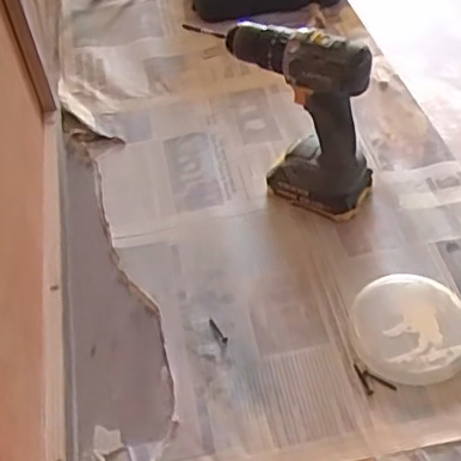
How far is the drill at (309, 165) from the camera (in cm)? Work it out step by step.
Endpoints: (314, 28), (315, 213)
Physical size: about 21.2 cm
Size in the image = sqrt((315 - 314)^2 + (213 - 28)^2) = 185 px
Focal length: about 680 px
Distance = focal length * physical size / size in the image = 680 * 21.2 / 185 = 77.9 cm
